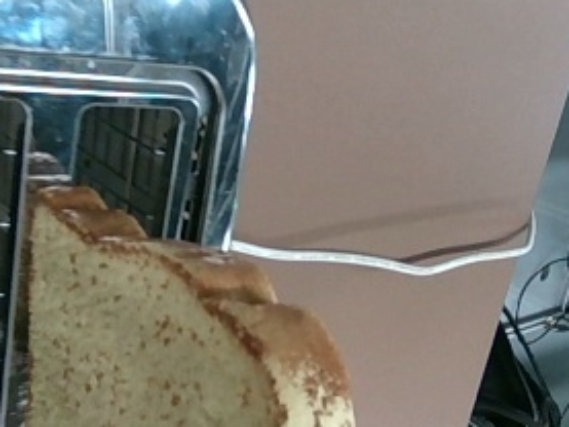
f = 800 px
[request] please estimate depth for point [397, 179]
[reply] ~62.7 cm
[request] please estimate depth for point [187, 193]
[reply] ~28.9 cm
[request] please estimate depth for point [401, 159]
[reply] ~62.1 cm
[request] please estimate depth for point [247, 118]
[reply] ~28.9 cm
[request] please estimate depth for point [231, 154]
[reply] ~28.9 cm
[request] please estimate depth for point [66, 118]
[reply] ~24.6 cm
